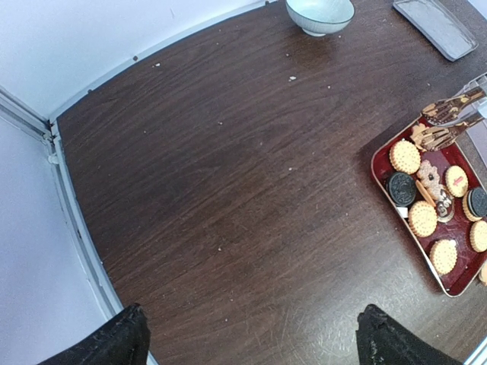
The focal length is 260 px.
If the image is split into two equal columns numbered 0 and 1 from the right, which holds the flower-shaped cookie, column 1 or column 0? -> Column 0.
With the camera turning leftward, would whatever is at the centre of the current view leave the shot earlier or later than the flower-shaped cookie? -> Later.
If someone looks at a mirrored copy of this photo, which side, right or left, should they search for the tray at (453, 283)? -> Left.
